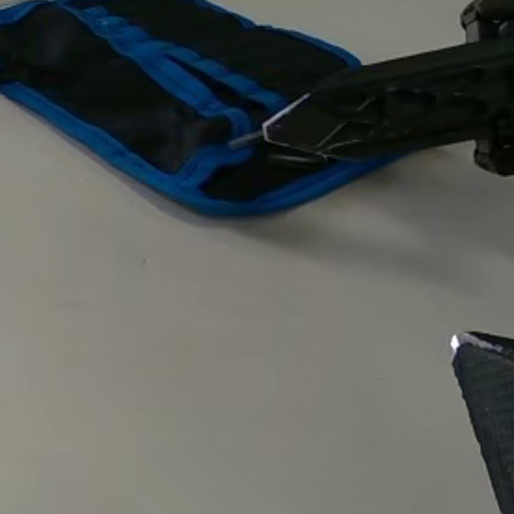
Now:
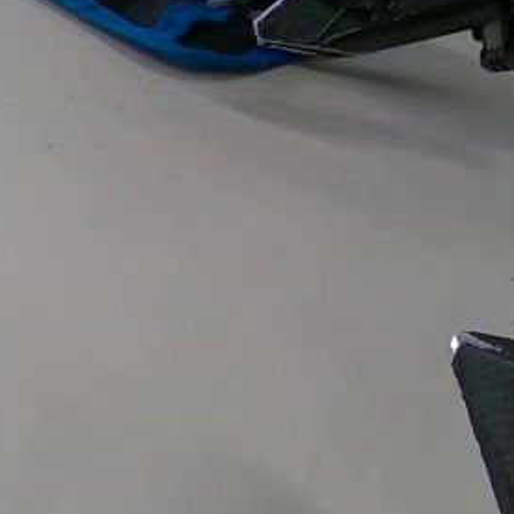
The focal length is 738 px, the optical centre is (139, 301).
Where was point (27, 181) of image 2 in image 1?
[56, 343]
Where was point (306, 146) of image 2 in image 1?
[322, 295]
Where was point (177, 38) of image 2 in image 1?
[200, 185]
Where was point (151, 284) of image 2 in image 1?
[170, 453]
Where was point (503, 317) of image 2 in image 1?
hidden
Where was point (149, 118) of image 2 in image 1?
[173, 269]
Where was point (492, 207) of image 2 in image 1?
hidden
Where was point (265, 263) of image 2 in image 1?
[279, 427]
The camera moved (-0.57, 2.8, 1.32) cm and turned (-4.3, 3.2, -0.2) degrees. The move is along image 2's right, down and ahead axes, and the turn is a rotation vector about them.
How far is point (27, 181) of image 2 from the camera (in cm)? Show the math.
Same point in image 1: (56, 343)
Lens distortion: small
With the camera's turn undone = (56, 343) rotated by (4.3, -3.2, 0.2) degrees = (14, 287)
Shift in y = 287 - 181 = 106 px
Pixels from centre = 287 - 301 = -14 px
Depth = (focal length * move down - pixels from centre * move ahead) / shift = (738 * 2.8 - (-14) * 1.32) / 106 = (2066.4 - (-18.48)) / 106 = 2084.88 / 106 = 19.7 cm
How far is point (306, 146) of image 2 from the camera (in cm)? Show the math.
Same point in image 1: (322, 295)
Lens distortion: small
With the camera's turn undone = (322, 295) rotated by (4.3, -3.2, 0.2) degrees = (279, 240)
Shift in y = 240 - 146 = 94 px
Pixels from centre = 240 - 301 = -61 px
Depth = (focal length * move down - pixels from centre * move ahead) / shift = (738 * 2.8 - (-61) * 1.32) / 94 = (2066.4 - (-80.52)) / 94 = 2146.92 / 94 = 22.8 cm
